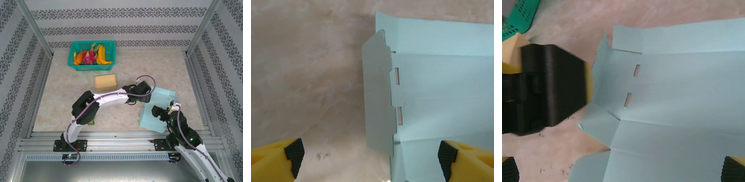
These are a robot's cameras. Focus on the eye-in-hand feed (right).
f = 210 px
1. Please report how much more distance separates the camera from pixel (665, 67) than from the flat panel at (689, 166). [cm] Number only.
7.3
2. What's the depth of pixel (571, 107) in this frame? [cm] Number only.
16.3
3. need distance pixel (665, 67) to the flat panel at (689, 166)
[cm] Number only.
12.5
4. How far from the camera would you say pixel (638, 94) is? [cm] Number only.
27.3
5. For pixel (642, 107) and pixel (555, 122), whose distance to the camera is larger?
pixel (642, 107)
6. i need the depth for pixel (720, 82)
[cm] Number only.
23.3
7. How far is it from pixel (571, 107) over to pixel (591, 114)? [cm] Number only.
8.9
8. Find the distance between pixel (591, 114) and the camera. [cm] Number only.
25.2
